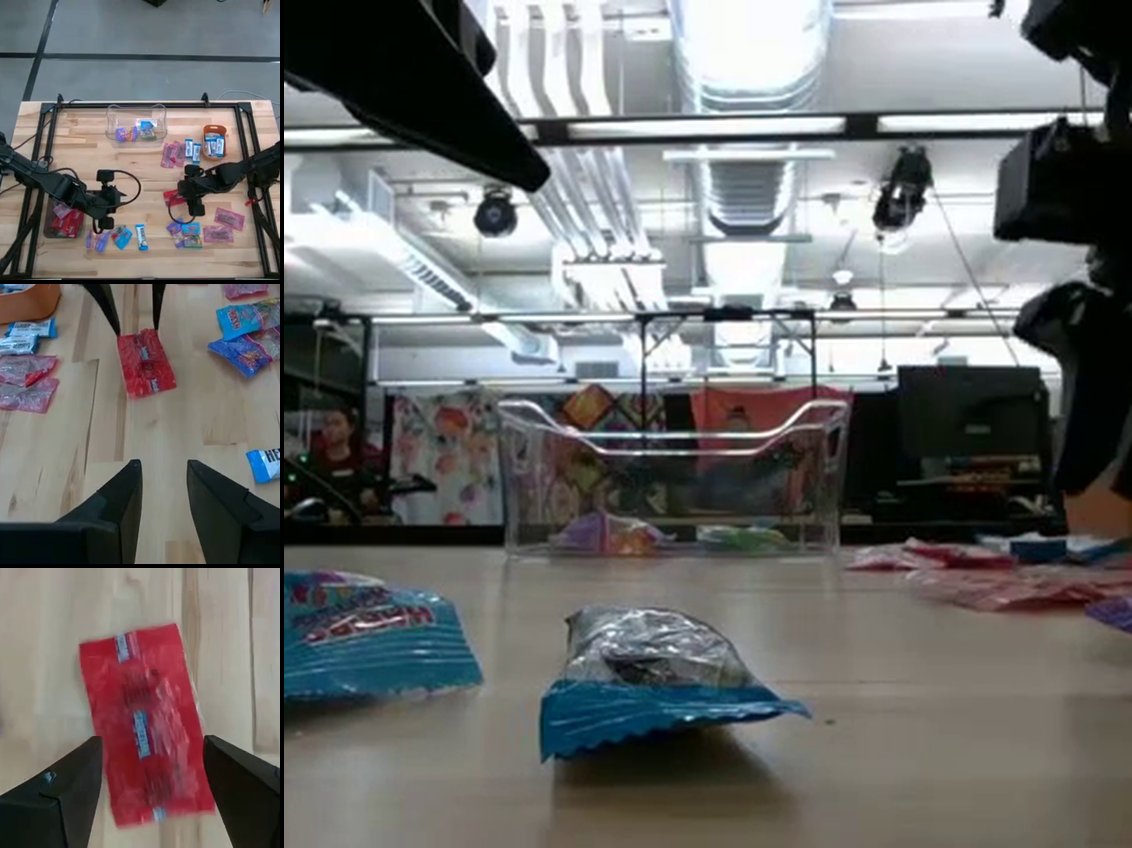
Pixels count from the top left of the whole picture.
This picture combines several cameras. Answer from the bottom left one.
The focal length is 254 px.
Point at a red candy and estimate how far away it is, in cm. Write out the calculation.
Location: (145, 723)
Endpoints: (126, 633), (166, 816)
Span in the image = √((166 − 126)² + (816 − 633)²) = 187 px
Actual span ≈ 10.9 cm
Depth = focal length × actual span ÷ span in the image = 254 × 10.9 ÷ 187 = 14.8 cm
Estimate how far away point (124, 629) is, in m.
0.156
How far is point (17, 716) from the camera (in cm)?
14.7
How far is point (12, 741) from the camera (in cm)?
14.5
